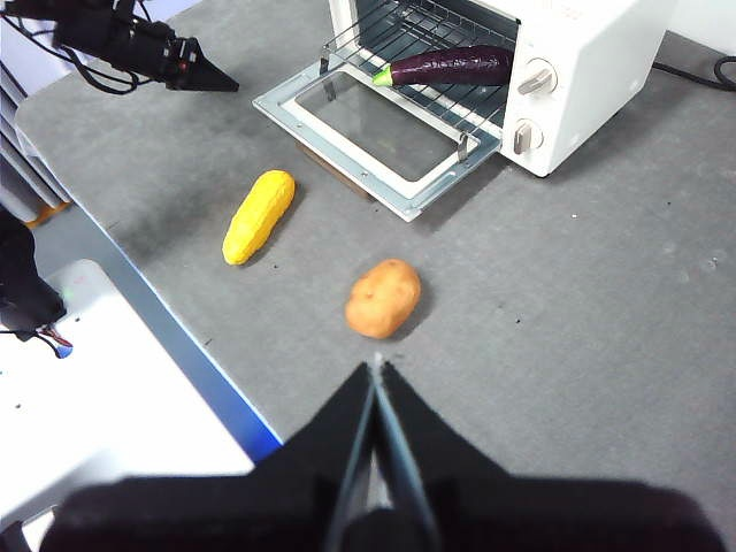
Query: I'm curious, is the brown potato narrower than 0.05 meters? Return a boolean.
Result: false
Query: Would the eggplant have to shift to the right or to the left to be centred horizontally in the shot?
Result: left
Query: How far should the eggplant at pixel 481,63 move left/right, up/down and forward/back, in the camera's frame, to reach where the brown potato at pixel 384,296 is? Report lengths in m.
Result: 0.106 left, 0.252 down and 0.065 back
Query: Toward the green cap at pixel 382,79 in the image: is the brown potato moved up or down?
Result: up
